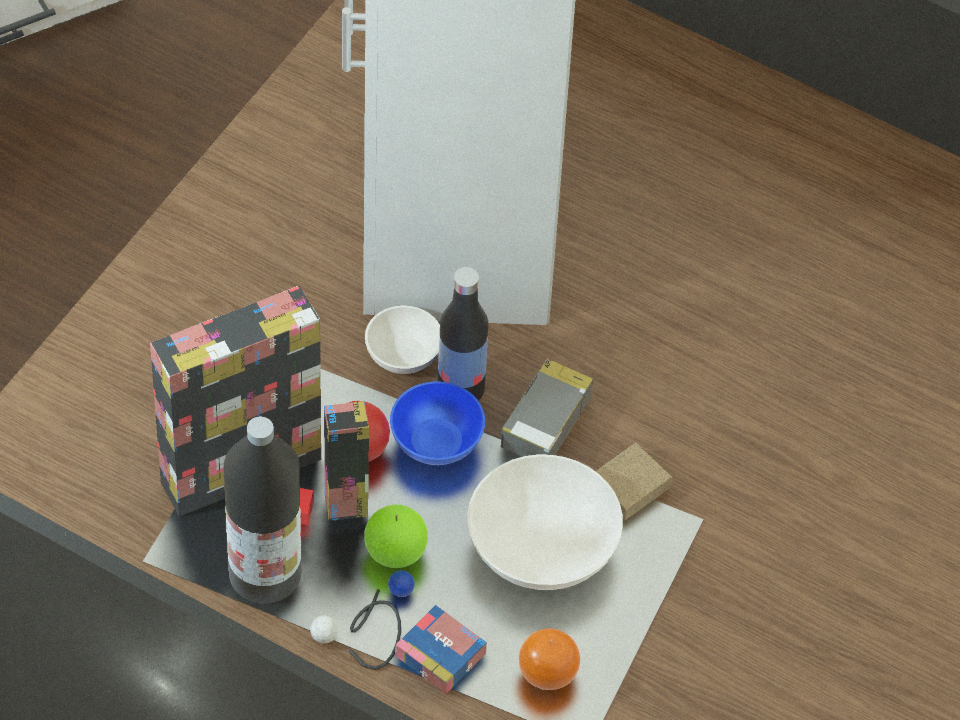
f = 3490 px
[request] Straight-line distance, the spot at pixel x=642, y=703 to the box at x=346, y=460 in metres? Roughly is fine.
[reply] Roughly 0.5m.
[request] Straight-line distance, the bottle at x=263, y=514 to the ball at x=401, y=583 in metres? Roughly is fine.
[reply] Roughly 0.2m.
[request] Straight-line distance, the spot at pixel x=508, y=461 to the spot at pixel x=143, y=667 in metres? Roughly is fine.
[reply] Roughly 0.7m.
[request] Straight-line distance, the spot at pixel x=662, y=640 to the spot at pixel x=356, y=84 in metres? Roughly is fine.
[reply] Roughly 0.9m.
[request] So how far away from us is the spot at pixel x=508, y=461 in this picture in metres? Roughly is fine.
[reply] The camera is 4.3m from the spot at pixel x=508, y=461.
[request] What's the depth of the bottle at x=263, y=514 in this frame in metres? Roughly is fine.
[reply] I'd say 4.1m.
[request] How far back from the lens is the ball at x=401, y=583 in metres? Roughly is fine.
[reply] I'd say 4.2m.
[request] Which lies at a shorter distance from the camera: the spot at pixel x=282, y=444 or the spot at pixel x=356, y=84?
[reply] The spot at pixel x=282, y=444 is the nearer one.
